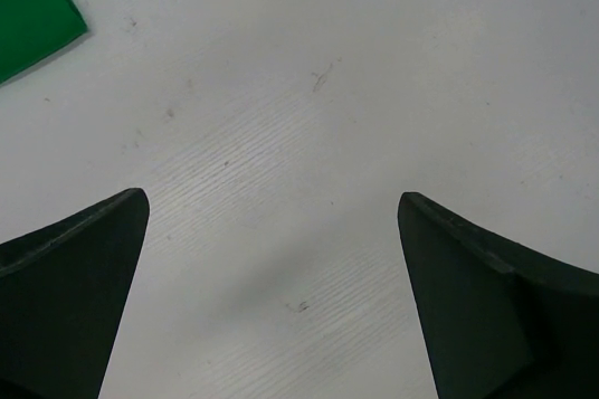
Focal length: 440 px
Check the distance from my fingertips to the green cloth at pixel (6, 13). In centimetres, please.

about 32.4 centimetres

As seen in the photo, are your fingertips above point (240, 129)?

no

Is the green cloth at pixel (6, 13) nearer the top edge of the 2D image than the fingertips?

yes

